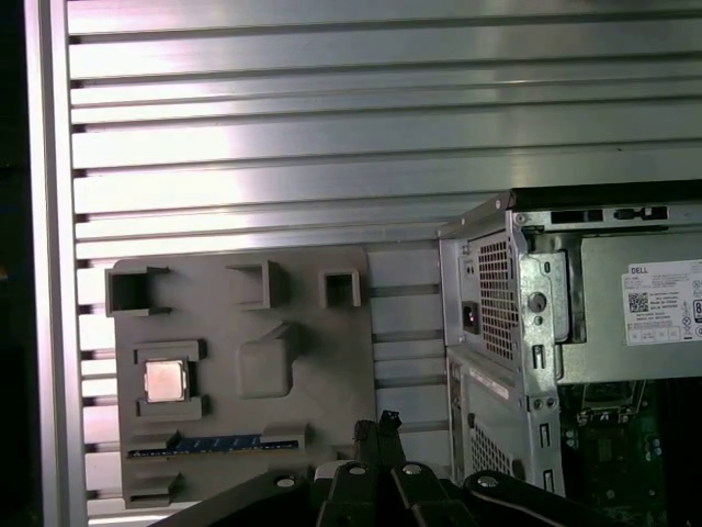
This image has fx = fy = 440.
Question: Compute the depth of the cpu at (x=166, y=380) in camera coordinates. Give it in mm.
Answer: 357

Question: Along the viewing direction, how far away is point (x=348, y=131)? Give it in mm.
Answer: 387

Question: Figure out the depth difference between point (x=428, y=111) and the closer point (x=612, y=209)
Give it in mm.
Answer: 172

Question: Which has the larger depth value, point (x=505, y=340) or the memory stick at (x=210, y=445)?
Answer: memory stick at (x=210, y=445)

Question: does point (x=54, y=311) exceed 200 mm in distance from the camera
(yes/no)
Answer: Yes

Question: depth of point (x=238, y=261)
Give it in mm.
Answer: 376

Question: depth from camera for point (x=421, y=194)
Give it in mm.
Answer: 386

